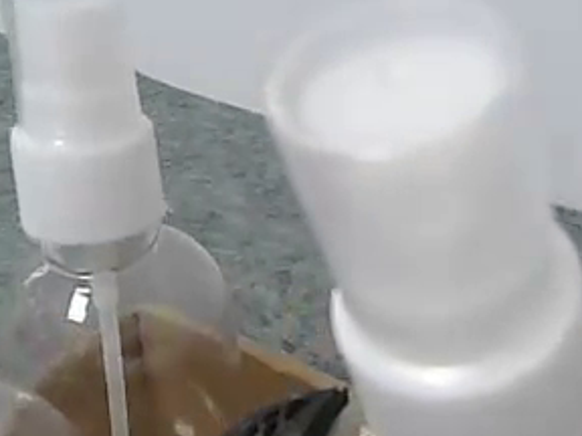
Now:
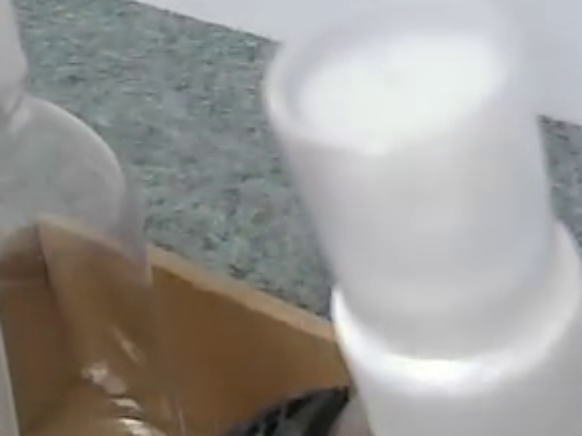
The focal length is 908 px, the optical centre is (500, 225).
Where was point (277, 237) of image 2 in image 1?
[323, 315]
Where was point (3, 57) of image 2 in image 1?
[149, 204]
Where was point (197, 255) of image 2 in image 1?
[255, 331]
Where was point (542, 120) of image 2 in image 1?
[557, 208]
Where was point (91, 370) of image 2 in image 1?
[170, 435]
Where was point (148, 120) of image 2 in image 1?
[209, 207]
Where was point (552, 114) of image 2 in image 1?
[567, 203]
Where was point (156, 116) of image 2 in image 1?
[216, 203]
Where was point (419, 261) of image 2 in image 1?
moved
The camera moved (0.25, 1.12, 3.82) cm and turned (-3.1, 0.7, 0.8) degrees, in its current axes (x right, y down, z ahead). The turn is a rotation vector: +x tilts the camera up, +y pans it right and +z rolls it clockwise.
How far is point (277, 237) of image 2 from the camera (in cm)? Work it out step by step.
In image 1: (323, 315)
Lens distortion: small
Without the rotation = (323, 315) rotated by (3.1, -0.7, -0.8) degrees = (313, 268)
Shift in x = 313 - 277 = 36 px
Pixels from centre = 313 - 500 = -187 px
Depth = (focal length * move right - pixels from centre * move ahead) / shift = (908 * 0.25 - (-187) * 3.82) / 36 = (227 - (-714.34)) / 36 = 941.34 / 36 = 26.1 cm
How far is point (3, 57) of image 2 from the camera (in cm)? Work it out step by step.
In image 1: (149, 204)
Lens distortion: small
Without the rotation = (149, 204) rotated by (3.1, -0.7, -0.8) degrees = (135, 160)
Shift in x = 135 - 3 = 132 px
Pixels from centre = 135 - 500 = -365 px
Depth = (focal length * move right - pixels from centre * move ahead) / shift = (908 * 0.25 - (-365) * 3.82) / 132 = (227 - (-1394.3)) / 132 = 1621.3 / 132 = 12.3 cm
